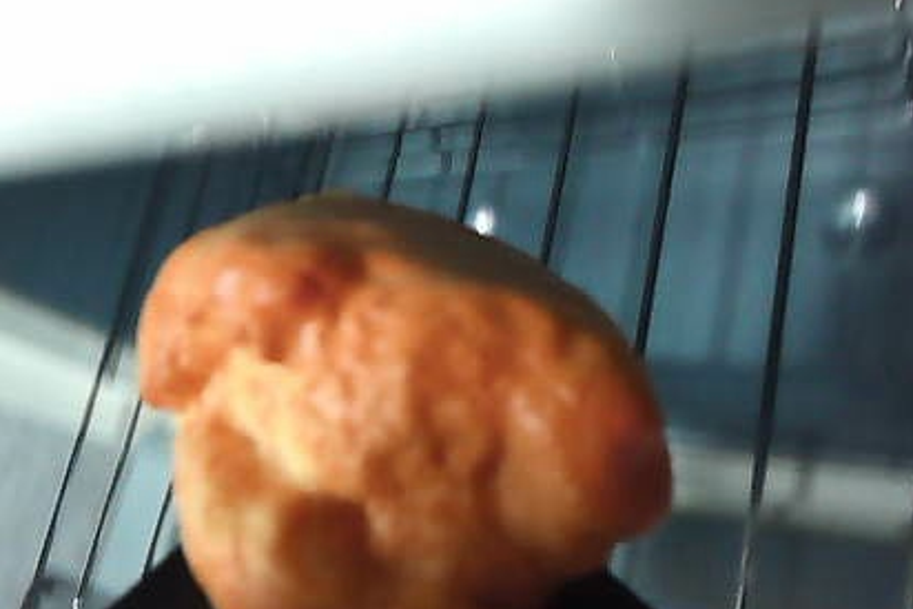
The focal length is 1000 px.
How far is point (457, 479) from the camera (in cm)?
7.9
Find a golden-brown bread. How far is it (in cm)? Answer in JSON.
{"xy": [419, 441], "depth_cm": 7.9}
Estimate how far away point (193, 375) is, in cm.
8.6
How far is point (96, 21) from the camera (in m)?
0.11
